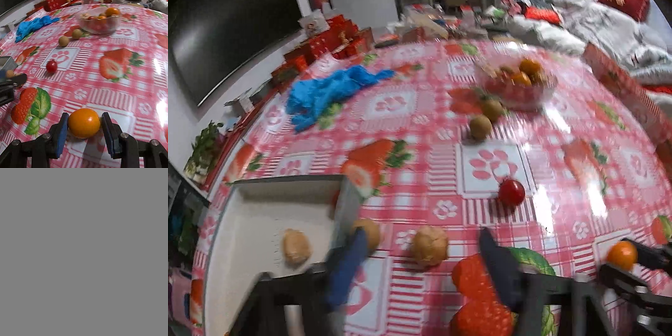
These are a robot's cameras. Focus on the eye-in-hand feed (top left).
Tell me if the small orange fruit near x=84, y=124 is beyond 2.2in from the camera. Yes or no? yes
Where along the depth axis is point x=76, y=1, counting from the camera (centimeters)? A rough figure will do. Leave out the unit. 196
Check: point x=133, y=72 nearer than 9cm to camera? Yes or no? no
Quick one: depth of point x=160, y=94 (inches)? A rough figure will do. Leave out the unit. 5
